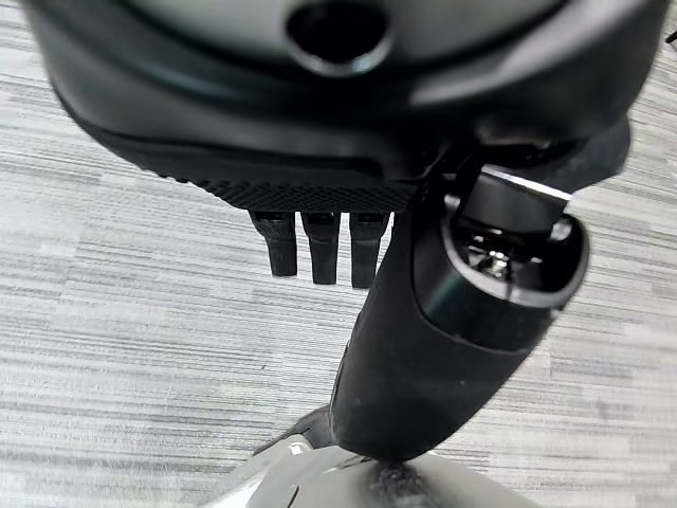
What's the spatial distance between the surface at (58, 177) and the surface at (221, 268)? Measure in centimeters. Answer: 31.7cm
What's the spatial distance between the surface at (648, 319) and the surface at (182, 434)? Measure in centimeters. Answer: 102.2cm
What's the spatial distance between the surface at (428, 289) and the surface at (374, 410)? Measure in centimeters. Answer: 5.0cm
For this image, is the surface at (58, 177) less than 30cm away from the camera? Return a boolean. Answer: False
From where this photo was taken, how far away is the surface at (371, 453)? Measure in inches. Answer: 4.5in
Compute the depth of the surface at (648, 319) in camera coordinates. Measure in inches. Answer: 30.2in
